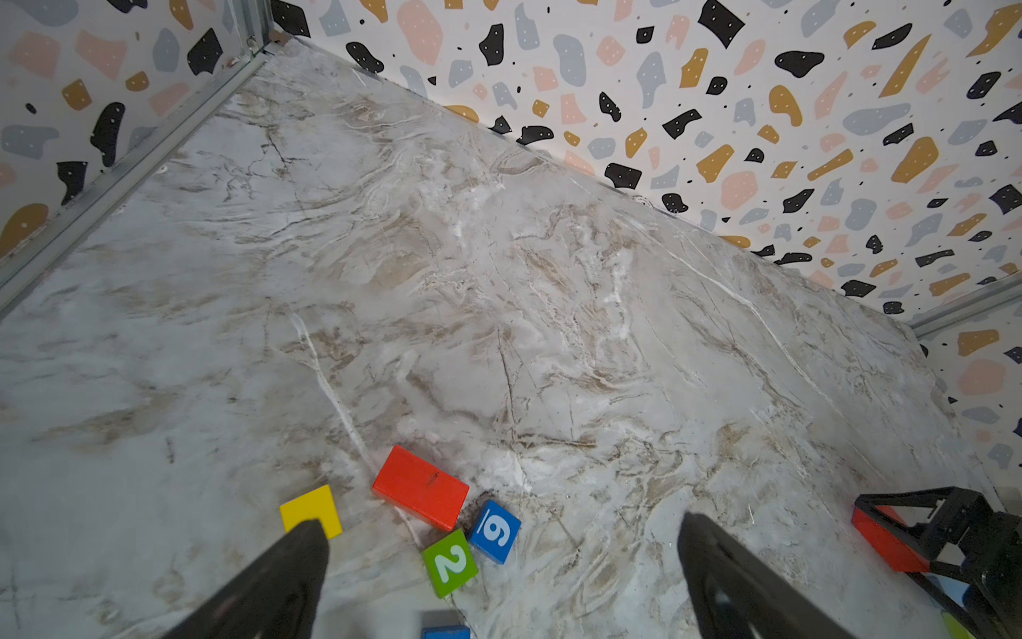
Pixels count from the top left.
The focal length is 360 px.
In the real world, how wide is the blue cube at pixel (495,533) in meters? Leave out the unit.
0.031
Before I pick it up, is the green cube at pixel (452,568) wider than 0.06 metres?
nope
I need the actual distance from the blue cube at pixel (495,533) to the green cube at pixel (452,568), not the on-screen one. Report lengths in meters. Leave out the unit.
0.036
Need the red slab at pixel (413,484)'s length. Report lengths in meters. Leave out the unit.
0.060
